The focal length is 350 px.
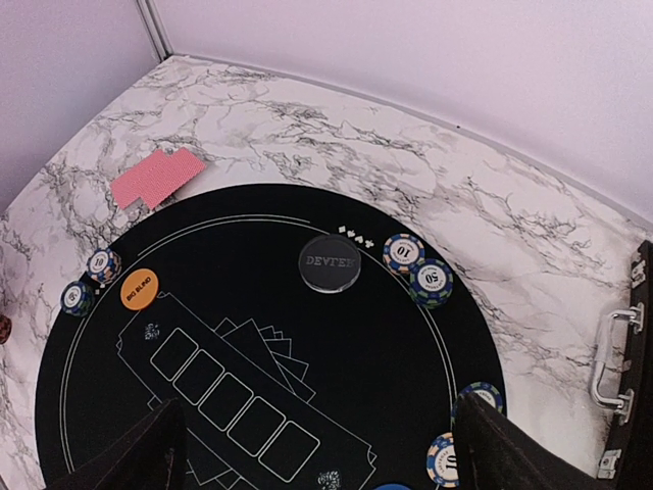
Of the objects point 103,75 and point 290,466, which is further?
point 103,75

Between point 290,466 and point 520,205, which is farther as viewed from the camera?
point 520,205

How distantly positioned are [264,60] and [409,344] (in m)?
0.52

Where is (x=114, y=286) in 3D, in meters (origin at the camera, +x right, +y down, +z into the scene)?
(-0.231, 0.049, 0.353)

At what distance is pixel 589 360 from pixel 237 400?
1.109 feet

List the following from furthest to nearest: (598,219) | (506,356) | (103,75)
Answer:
(103,75), (598,219), (506,356)

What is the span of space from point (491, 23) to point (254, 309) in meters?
0.40

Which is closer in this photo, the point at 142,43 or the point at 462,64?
the point at 462,64

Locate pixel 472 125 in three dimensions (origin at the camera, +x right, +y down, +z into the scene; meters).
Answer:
(0.217, -0.165, 0.443)

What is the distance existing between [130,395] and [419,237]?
332 mm

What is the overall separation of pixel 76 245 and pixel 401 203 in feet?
1.37

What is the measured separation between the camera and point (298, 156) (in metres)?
0.43

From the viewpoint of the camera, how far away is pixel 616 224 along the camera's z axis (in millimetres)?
334

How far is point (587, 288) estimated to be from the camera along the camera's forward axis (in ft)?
0.98

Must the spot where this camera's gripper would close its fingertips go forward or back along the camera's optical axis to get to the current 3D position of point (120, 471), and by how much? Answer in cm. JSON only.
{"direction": "back", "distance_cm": 3.7}

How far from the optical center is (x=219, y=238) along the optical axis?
0.37 meters

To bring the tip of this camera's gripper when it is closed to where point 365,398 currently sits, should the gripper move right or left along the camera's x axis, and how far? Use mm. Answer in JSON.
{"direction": "right", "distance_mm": 39}

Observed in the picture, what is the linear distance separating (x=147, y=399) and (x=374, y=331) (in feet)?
0.74

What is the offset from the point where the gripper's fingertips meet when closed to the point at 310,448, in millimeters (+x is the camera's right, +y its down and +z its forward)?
(-7, 116, 161)

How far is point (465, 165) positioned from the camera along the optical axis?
399mm

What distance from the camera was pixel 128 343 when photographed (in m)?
0.32

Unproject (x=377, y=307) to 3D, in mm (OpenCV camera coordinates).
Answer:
(54, 59, 315)

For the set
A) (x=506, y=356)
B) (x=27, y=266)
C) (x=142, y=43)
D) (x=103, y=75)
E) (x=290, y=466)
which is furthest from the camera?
(x=142, y=43)

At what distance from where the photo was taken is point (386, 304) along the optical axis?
0.32 meters

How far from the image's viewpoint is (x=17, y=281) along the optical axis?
0.38m

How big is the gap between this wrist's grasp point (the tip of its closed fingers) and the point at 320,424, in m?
0.20

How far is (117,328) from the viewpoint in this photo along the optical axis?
0.33 m
